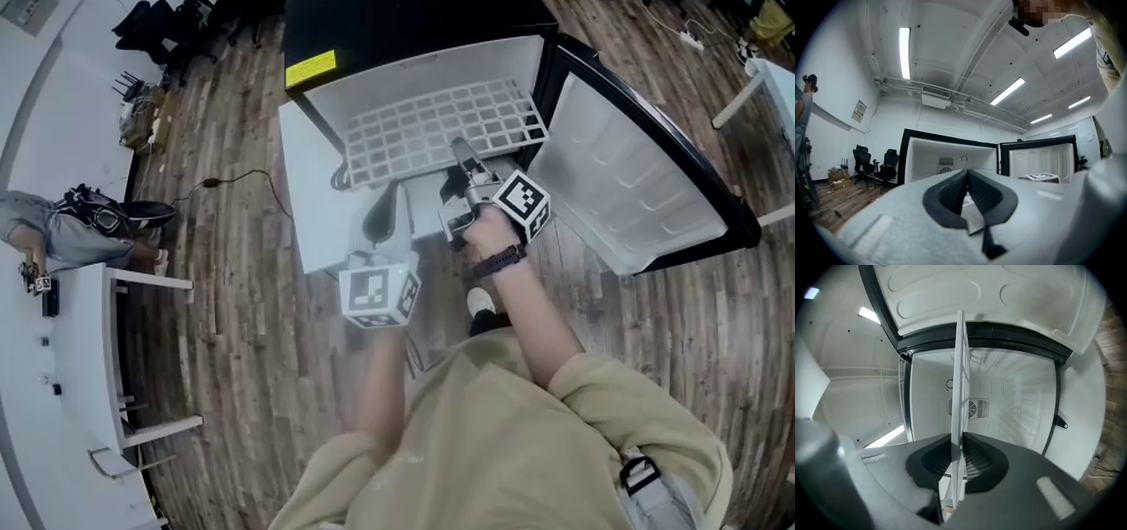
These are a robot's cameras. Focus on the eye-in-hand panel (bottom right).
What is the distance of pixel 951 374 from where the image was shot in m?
0.374

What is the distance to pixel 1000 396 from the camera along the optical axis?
346mm

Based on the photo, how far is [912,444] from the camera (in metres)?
0.062

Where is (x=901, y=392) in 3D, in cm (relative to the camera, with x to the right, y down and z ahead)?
(-166.0, -8.9, 189.1)

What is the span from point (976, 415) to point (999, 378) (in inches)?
8.19

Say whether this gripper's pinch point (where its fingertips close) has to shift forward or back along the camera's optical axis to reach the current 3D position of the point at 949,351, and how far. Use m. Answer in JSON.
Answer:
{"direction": "forward", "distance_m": 0.072}

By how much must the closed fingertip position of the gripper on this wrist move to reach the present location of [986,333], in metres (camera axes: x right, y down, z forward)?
(0.056, -0.168, 0.012)

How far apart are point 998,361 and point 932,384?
0.811 ft

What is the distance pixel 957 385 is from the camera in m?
0.090

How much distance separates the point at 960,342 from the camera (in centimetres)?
8.7

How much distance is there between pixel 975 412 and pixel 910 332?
36.9 cm

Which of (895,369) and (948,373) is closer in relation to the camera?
(948,373)

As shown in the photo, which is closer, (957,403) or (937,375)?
(957,403)

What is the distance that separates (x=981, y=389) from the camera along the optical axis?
0.358 m

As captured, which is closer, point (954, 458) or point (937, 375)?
point (954, 458)

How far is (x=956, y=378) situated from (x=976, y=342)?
0.109 metres

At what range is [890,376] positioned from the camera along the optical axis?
1.747 m

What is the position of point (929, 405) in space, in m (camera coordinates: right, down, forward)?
(-0.117, 0.037, 0.284)

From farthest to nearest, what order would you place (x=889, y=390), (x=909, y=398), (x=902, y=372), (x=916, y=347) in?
(x=902, y=372)
(x=889, y=390)
(x=909, y=398)
(x=916, y=347)

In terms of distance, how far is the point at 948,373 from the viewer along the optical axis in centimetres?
36.0

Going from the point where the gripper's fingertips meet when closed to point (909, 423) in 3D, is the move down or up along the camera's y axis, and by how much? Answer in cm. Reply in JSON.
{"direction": "down", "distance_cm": 3.0}

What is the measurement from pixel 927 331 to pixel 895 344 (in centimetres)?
8.7

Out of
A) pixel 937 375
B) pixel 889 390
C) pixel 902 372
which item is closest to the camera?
pixel 937 375

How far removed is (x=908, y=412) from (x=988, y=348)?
266 mm

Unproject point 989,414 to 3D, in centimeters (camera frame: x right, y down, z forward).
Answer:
(13.9, 9.0, 36.0)

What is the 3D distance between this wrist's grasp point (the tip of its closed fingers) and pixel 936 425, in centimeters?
26.4

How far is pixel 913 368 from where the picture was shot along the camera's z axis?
7.67 inches
